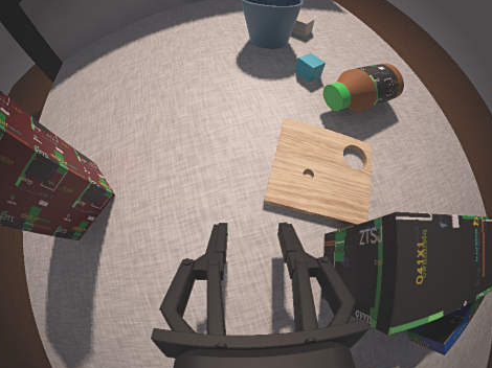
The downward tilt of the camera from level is 71°.
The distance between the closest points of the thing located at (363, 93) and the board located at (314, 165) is 2.4 cm.
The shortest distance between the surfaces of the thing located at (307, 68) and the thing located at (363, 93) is 2.7 cm.
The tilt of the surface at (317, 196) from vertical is 90°.
